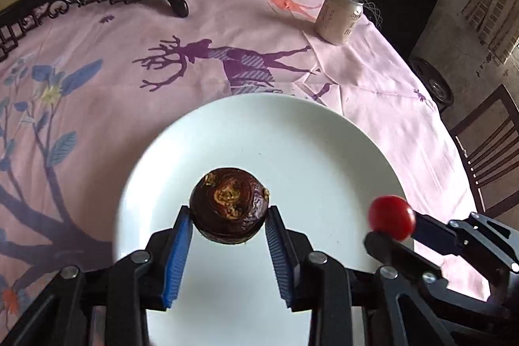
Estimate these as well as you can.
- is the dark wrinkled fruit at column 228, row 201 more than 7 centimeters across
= No
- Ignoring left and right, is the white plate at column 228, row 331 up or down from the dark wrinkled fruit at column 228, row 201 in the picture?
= down
